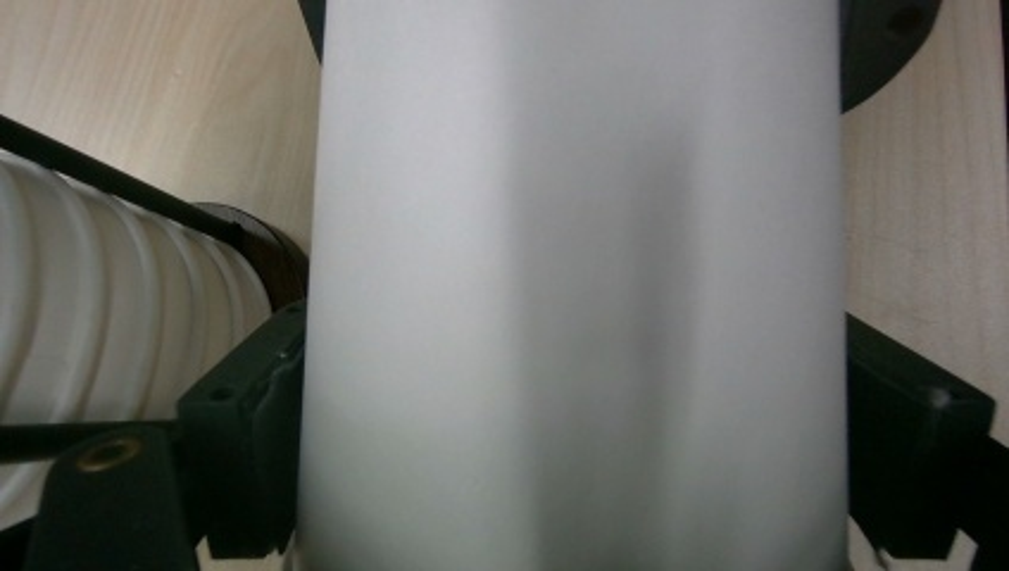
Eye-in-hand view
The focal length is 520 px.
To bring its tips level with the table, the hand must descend 0.042 m.
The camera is 0.155 m above the table.
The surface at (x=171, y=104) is 0.000 m above the table.
